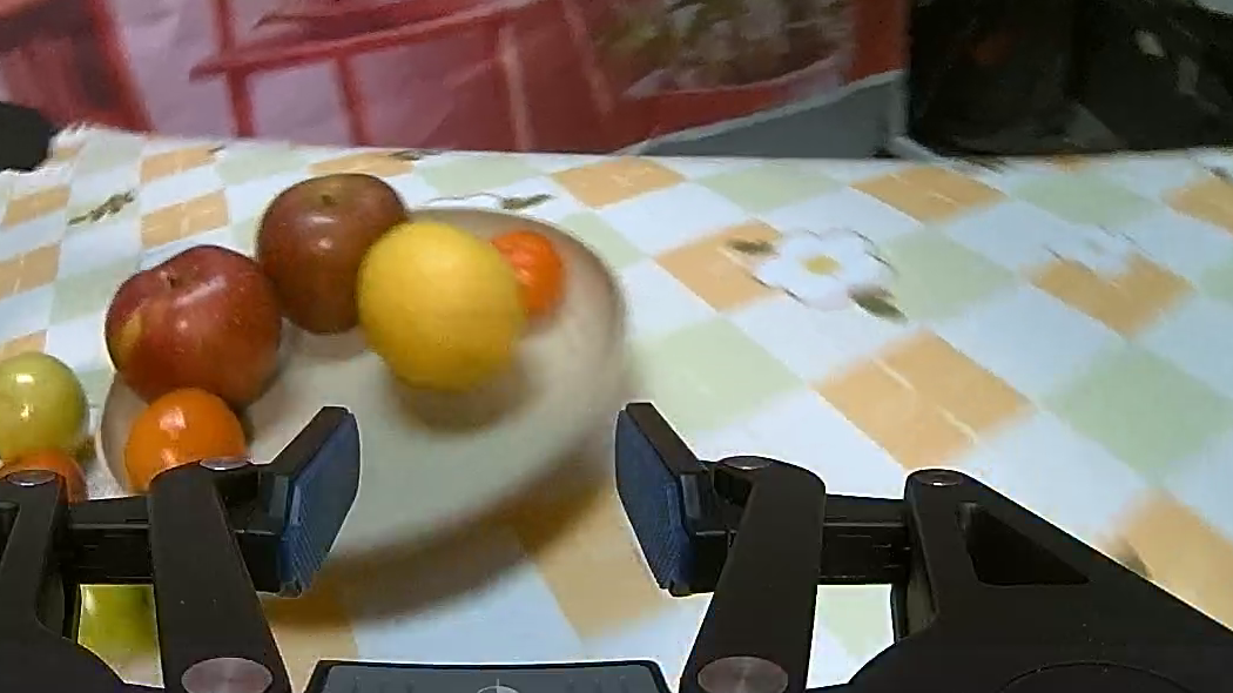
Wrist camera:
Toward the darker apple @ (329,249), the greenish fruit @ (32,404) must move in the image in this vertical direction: up.
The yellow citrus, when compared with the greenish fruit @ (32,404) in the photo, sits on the right.
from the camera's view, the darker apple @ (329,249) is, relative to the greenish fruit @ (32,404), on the right.
